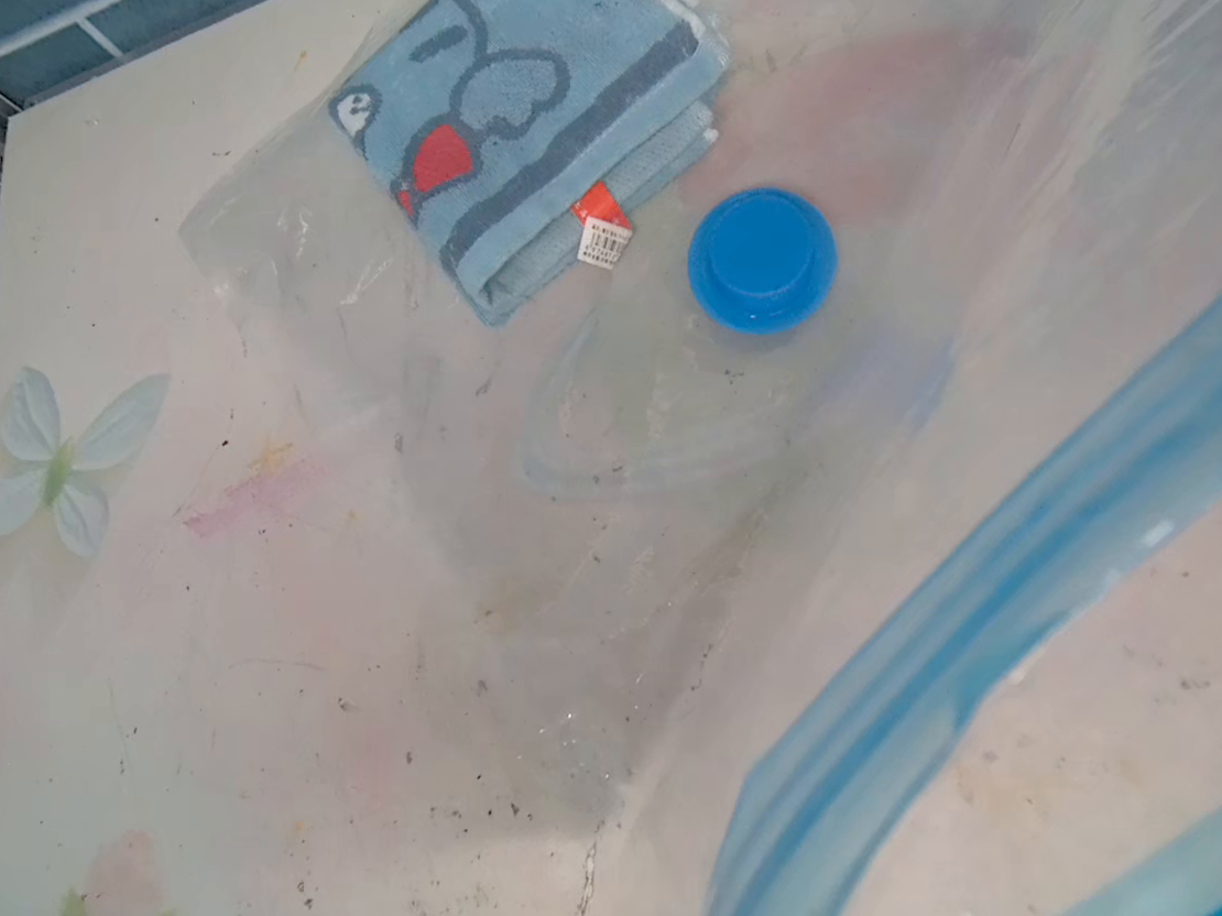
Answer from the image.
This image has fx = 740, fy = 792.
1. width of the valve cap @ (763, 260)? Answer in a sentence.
The valve cap @ (763, 260) has a width of 5.2 centimeters.
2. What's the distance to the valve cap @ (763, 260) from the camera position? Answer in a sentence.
Along the camera's viewing axis, the valve cap @ (763, 260) is 26.1 centimeters out.
